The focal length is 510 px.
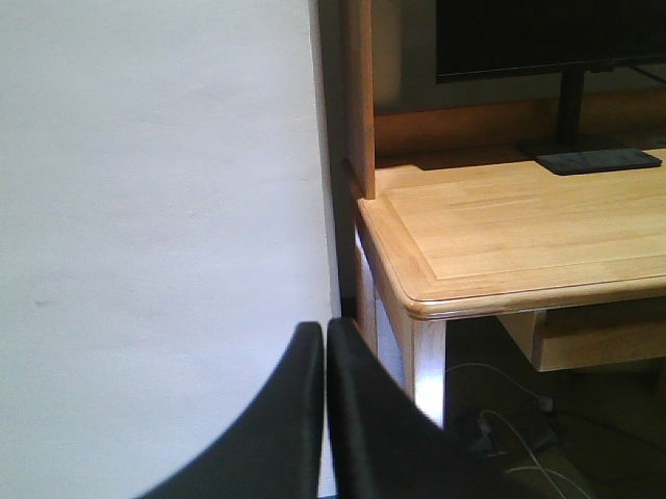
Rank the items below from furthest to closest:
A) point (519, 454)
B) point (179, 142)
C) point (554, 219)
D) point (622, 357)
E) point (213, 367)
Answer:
point (519, 454)
point (213, 367)
point (179, 142)
point (554, 219)
point (622, 357)

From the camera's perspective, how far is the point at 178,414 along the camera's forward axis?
3.020 feet

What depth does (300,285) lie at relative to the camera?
2.751 ft

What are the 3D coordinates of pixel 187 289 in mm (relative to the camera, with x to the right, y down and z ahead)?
(-214, 102, 824)

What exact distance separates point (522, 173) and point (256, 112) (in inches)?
17.28

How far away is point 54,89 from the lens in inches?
27.03

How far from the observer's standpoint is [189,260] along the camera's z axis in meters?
0.805

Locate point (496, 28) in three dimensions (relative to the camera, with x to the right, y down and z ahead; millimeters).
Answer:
(259, -293, 769)

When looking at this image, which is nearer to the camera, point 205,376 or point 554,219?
point 554,219

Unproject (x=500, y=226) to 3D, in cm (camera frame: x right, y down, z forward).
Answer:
(22.9, 0.0, 66.4)

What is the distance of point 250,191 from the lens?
0.769 metres

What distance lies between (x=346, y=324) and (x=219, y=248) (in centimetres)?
70.9

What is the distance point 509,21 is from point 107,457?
3.290 ft

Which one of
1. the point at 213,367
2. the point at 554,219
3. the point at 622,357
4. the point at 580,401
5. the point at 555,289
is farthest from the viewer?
the point at 580,401

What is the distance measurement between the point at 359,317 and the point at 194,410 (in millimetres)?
344

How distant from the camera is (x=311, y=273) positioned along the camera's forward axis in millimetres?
832

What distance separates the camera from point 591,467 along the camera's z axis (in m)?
1.188

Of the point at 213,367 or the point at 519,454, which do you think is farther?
the point at 519,454

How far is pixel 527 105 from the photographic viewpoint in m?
0.973

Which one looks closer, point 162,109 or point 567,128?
point 162,109

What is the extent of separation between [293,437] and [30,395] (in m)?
0.981

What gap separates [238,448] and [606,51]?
906 millimetres

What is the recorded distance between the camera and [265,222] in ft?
2.595
